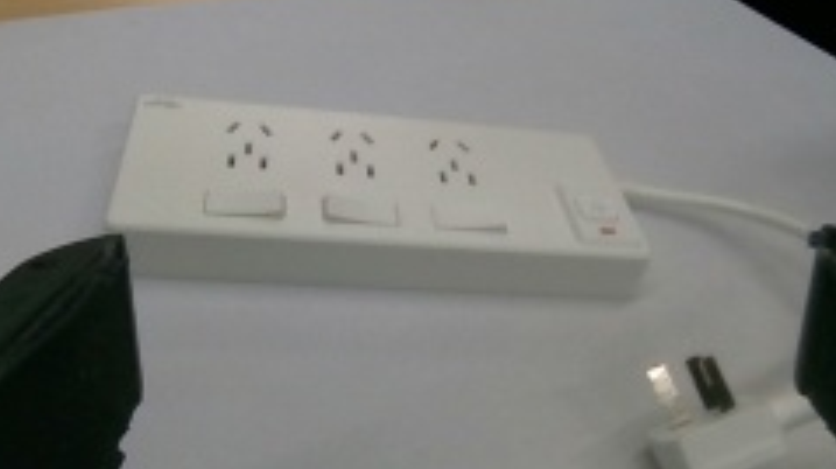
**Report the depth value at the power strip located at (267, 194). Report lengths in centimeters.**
29.1 centimeters

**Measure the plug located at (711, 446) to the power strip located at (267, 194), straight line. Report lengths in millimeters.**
176 millimeters

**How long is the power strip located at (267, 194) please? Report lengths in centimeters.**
20.9 centimeters

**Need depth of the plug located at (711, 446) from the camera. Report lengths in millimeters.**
232 millimeters

